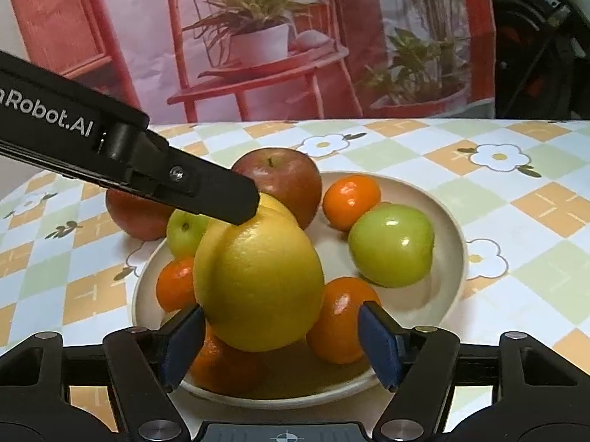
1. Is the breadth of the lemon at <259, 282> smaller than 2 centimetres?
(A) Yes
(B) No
(B)
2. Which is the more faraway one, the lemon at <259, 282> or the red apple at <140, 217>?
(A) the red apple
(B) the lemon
(A)
